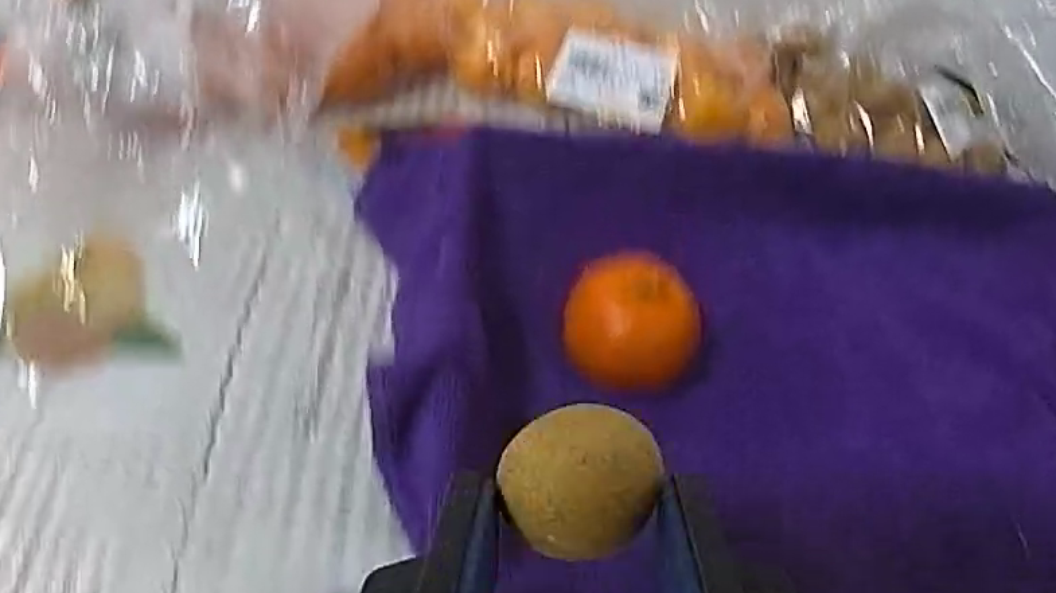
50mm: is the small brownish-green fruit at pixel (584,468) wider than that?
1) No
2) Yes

1

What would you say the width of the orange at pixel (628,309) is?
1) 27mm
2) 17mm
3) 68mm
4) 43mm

4

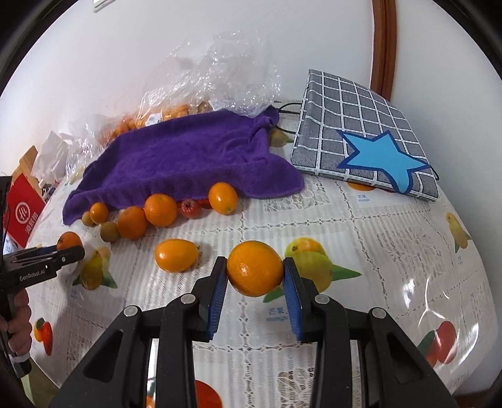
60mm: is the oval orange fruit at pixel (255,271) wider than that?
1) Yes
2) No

2

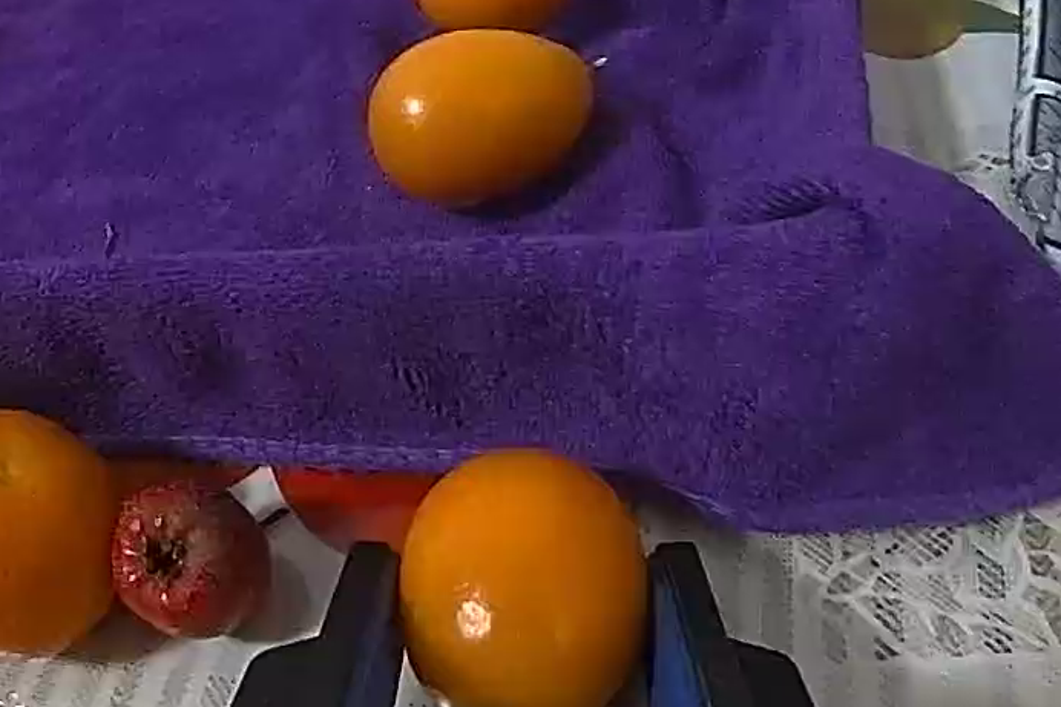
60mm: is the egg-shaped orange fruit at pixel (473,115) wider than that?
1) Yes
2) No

2

